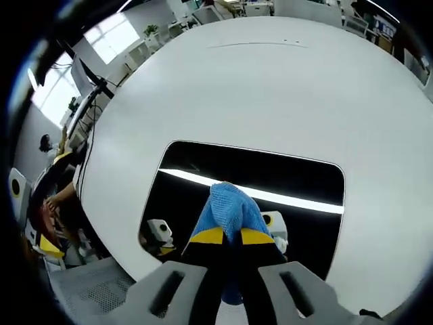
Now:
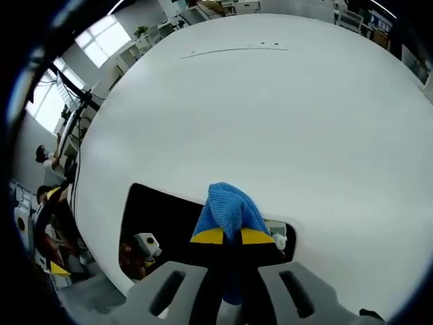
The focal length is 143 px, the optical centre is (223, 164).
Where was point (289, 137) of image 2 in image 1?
[321, 106]
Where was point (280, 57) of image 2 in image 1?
[302, 54]
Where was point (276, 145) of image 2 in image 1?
[313, 110]
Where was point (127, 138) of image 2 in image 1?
[163, 106]
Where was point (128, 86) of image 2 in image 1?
[154, 70]
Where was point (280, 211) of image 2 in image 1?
[326, 156]
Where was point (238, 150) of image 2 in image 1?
[285, 111]
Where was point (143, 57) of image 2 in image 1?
[162, 49]
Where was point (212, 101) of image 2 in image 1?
[254, 78]
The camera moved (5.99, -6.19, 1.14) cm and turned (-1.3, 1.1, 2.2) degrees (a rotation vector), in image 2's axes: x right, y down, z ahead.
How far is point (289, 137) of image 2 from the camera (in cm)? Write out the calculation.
Same point in image 1: (321, 106)
Lens distortion: too large to triangulate
Depth by eye ≈ 14.8 cm
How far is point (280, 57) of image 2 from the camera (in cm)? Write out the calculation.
Same point in image 1: (302, 54)
Lens distortion: too large to triangulate
Depth by eye ≈ 20.7 cm
